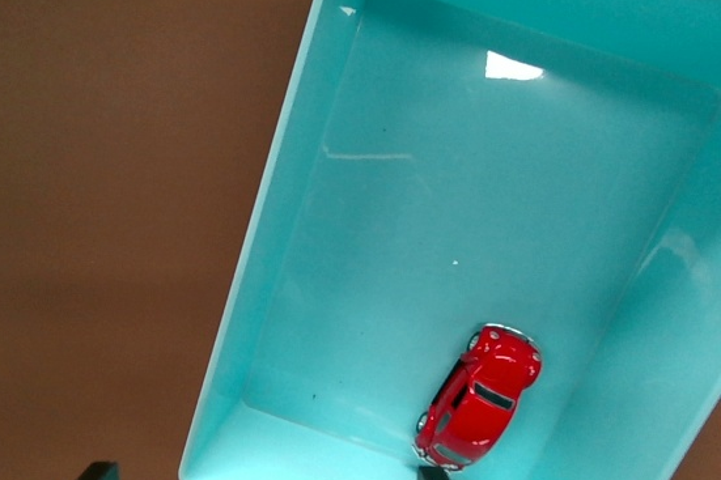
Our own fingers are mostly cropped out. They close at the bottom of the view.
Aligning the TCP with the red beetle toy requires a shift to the right.
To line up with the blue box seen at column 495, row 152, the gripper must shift right.
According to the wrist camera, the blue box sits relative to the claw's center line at 12.9 centimeters up.
